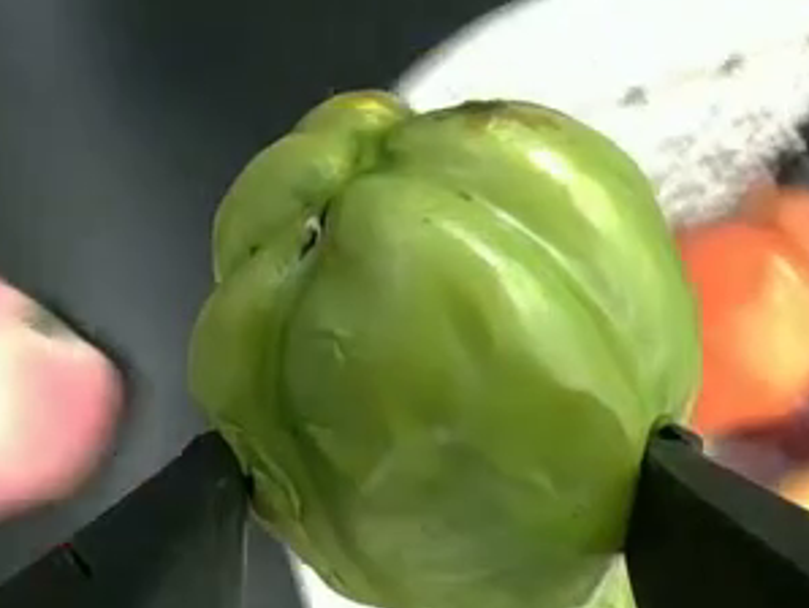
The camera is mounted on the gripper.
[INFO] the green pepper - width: 52 mm
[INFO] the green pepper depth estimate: 89 mm
